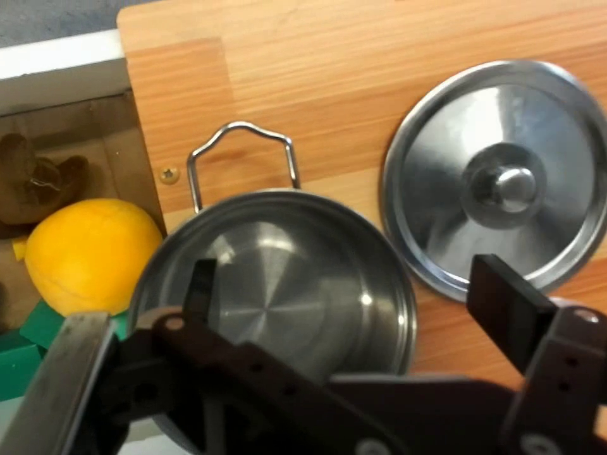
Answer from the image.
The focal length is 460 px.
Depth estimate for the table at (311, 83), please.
19.2 cm
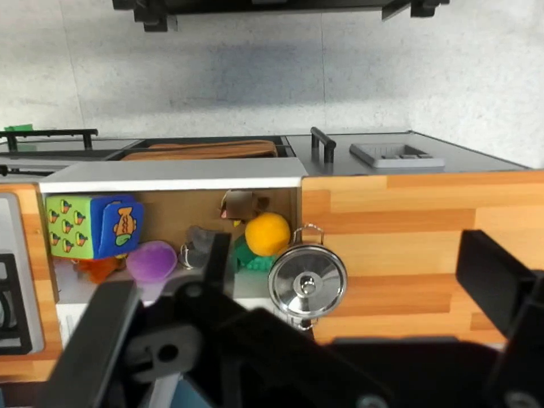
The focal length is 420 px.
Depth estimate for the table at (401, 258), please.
55.1 cm
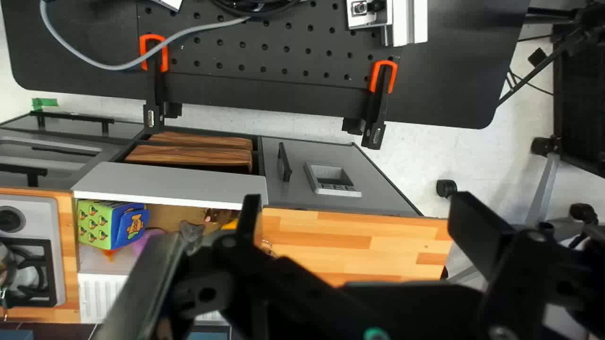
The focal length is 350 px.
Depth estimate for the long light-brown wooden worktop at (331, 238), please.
68.4 cm
